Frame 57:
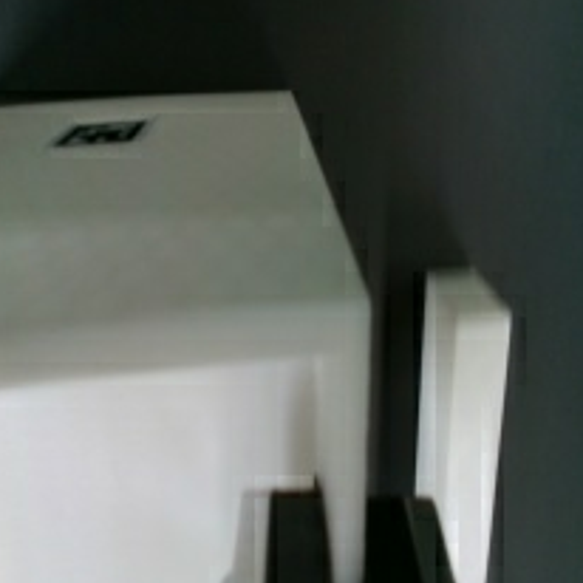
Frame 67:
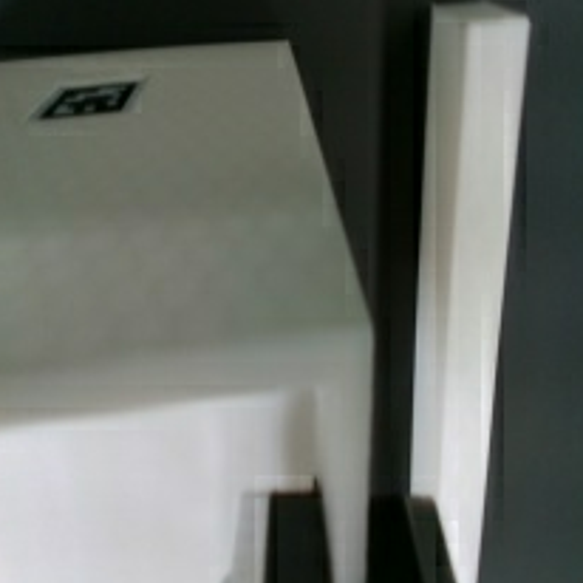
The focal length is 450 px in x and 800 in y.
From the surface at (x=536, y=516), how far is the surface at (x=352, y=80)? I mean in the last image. around 16.5 cm
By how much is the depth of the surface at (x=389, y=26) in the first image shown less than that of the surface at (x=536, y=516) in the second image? 6.4 cm
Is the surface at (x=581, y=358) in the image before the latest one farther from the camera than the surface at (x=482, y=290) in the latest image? yes
